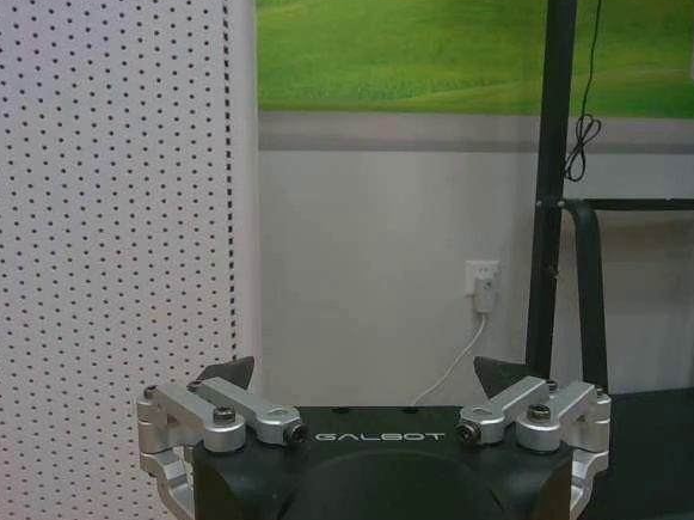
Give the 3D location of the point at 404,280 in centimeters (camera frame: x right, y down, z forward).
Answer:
(13.4, 4.8, 110.9)

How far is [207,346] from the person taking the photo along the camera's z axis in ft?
1.767

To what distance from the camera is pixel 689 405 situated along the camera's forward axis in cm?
114.2

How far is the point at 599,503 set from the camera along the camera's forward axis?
0.787 meters

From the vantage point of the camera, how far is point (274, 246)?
1.055 m

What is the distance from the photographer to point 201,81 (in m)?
0.496

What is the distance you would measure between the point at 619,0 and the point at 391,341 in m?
0.951

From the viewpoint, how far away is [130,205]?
503 millimetres

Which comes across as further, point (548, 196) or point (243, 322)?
point (548, 196)

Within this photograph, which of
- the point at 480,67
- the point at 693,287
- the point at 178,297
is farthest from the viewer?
the point at 693,287

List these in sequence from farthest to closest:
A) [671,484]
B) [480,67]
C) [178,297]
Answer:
[480,67] → [671,484] → [178,297]

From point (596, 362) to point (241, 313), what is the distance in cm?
67.4

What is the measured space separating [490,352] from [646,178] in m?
0.576

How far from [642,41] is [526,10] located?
0.980 feet

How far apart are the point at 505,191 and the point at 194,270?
0.820m

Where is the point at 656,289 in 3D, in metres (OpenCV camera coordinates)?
(0.794, 0.077, 1.209)

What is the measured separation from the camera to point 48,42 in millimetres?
469

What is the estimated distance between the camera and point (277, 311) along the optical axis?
3.536 ft

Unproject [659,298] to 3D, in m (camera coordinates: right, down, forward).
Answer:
(0.807, 0.099, 1.214)

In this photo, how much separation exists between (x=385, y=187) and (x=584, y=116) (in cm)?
50.6

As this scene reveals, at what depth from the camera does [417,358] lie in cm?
114.1

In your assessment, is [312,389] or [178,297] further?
[312,389]

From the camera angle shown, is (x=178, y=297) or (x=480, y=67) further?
(x=480, y=67)
